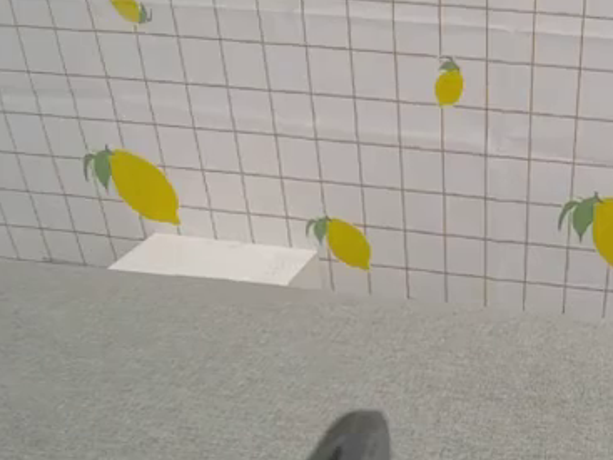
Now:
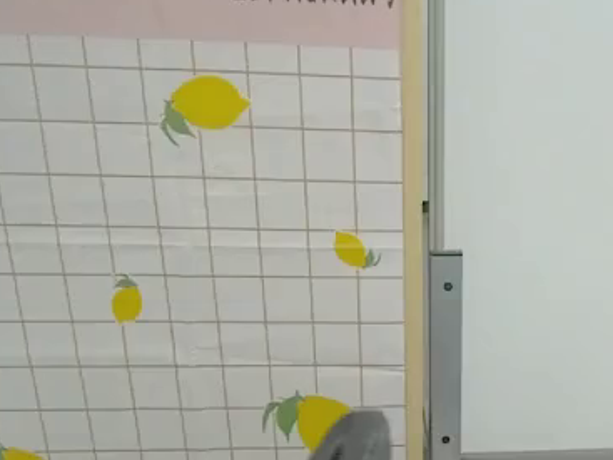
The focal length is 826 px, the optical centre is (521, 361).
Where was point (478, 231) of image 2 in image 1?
out of view
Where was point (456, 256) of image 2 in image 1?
out of view
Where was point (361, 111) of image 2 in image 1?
out of view
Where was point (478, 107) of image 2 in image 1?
out of view
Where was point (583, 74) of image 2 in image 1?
out of view
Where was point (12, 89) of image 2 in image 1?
out of view
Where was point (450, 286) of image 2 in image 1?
out of view
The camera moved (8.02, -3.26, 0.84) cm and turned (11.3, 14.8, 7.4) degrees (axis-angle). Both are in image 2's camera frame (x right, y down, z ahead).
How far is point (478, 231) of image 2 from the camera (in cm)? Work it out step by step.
Match in image 1: out of view, so can't triangulate
Estimated depth ~ 107.9 cm
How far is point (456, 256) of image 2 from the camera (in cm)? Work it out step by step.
Match in image 1: out of view, so can't triangulate
Estimated depth ~ 107.4 cm
